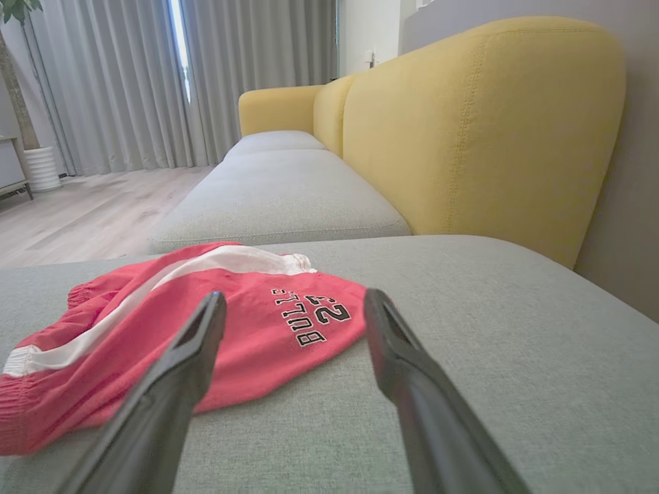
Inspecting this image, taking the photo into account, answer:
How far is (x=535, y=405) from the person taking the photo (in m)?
0.235

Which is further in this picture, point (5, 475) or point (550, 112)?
point (550, 112)

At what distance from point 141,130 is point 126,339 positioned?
150.04 inches

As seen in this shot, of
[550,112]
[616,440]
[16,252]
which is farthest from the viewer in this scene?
[16,252]

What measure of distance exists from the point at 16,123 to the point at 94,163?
729 mm

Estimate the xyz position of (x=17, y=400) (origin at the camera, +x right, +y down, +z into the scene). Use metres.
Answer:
(-0.177, 0.087, 0.163)

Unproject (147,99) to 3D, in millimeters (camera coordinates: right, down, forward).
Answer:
(-1794, -1464, 3263)

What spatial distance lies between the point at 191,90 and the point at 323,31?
1379mm

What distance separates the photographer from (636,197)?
0.632 meters

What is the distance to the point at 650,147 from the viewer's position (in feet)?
1.996

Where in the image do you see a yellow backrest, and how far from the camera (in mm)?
(467, 123), 613 mm

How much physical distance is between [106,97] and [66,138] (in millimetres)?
611

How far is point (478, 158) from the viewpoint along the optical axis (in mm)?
624

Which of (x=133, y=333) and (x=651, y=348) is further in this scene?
(x=651, y=348)

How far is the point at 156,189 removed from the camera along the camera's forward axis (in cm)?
259.2

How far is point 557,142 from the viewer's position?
0.619 meters

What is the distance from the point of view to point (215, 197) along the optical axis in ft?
2.701

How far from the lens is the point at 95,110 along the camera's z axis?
321.0cm
